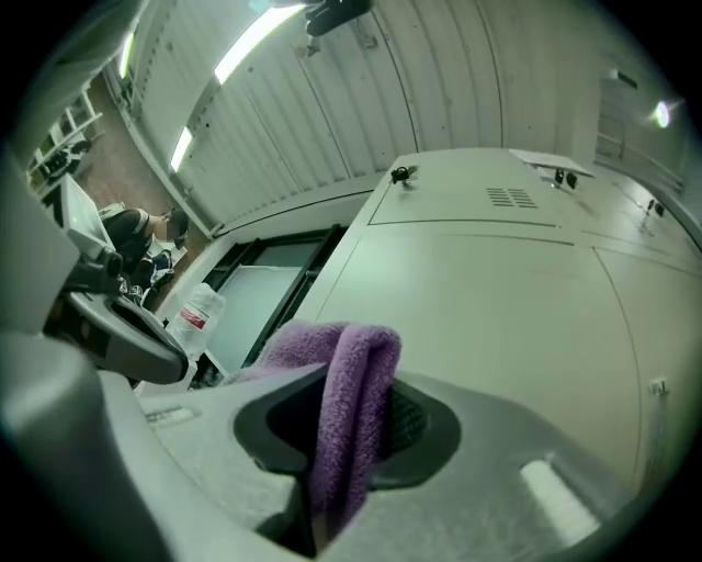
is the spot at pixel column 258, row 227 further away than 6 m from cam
no
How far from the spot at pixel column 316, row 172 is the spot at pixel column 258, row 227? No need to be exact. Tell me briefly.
Estimated: 1.4 m.
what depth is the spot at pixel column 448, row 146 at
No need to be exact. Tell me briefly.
Roughly 1.1 m from the viewpoint.
